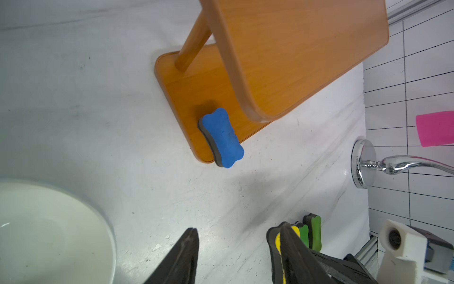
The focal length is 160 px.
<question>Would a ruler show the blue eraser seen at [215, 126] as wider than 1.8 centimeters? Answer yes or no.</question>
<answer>yes</answer>
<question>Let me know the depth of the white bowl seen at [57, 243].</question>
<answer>about 14 centimeters</answer>
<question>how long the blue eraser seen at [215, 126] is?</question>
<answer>about 7 centimeters</answer>
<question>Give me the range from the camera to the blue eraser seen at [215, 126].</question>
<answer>about 20 centimeters</answer>
